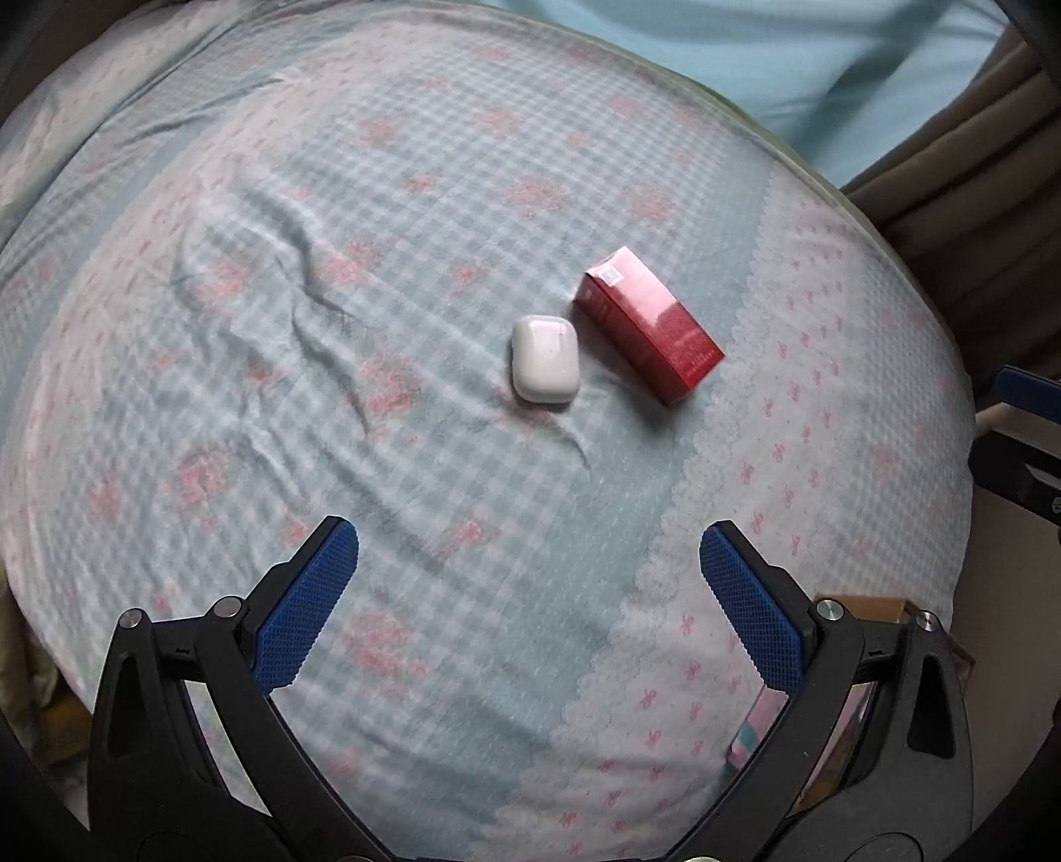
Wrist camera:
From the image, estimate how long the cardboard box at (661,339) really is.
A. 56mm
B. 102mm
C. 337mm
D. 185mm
B.
